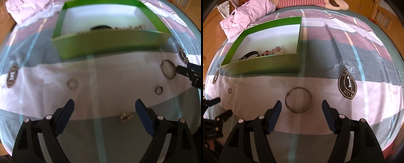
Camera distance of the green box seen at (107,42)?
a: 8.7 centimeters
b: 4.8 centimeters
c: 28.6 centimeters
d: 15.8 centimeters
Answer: d
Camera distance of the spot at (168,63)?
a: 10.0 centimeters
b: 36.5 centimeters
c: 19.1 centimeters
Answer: c
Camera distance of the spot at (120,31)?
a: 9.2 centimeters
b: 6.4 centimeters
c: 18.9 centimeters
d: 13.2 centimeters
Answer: d
